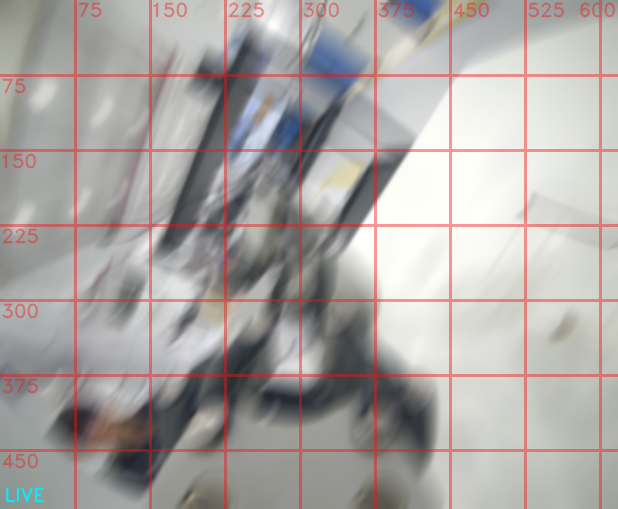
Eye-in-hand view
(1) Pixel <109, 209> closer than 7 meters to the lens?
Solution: Yep
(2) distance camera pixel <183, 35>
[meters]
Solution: 2.62 meters
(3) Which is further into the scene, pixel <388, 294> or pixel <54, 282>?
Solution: Pixel <54, 282>
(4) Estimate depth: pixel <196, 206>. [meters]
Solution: 0.97 meters
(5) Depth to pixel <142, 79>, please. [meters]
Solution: 3.39 meters
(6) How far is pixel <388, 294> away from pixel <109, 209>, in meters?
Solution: 5.09 meters
